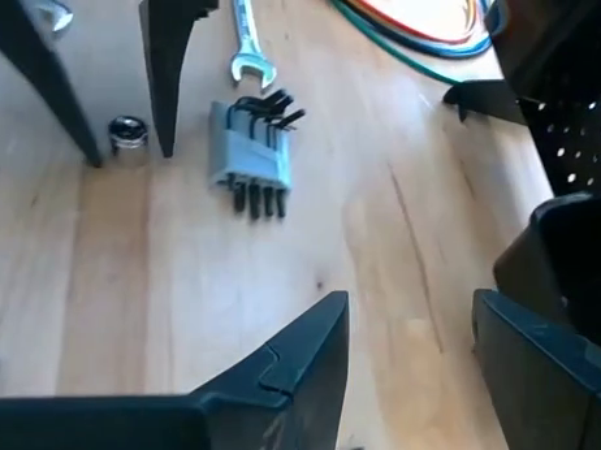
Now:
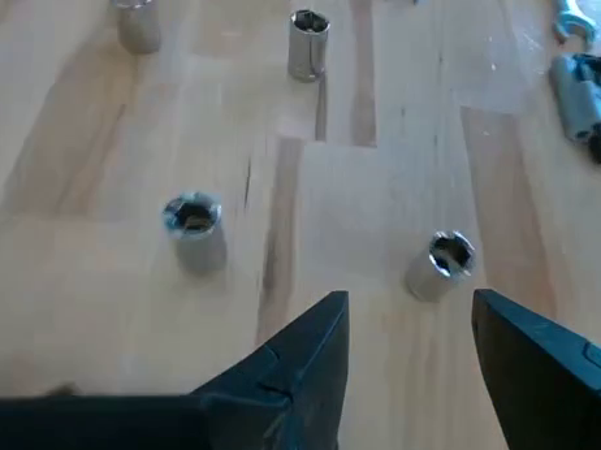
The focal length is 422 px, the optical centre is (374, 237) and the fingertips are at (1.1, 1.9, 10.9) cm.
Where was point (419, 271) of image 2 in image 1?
out of view
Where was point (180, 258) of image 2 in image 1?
out of view
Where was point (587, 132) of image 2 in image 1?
[223, 180]
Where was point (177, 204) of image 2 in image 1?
out of view
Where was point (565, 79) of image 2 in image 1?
[216, 125]
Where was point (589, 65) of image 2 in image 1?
[247, 110]
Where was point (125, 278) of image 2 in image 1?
out of view
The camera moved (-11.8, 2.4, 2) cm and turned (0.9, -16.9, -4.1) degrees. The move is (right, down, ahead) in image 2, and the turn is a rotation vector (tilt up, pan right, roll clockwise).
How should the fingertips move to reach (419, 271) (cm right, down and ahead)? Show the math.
In image 1: out of view, so can't triangulate
Depth by eye ≈ 14.9 cm
Right of the camera = (x − centre x) × depth / focal length = (419 − 374) × 14.9 / 422 = 1.6 cm
Down from the camera = (y − centre y) × depth / focal length = (271 − 237) × 14.9 / 422 = 1.2 cm
From the fingertips = (right, down, depth) − fingertips = (1.6, 1.2, 14.9) − (1.1, 1.9, 10.9) = (0.5, -0.7, 4.0) cm
If I closed now, would that point be between the fingertips? no
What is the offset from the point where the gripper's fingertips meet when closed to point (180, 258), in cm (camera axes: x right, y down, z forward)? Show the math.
In image 1: out of view, so can't triangulate
Depth by eye ≈ 13.8 cm
Right of the camera = (x − centre x) × depth / focal length = (180 − 374) × 13.8 / 422 = -6.3 cm
Down from the camera = (y − centre y) × depth / focal length = (258 − 237) × 13.8 / 422 = 0.7 cm
From the fingertips = (right, down, depth) − fingertips = (-6.3, 0.7, 13.8) − (1.1, 1.9, 10.9) = (-7.4, -1.2, 2.9) cm
If I closed now, would that point be between the fingertips? no
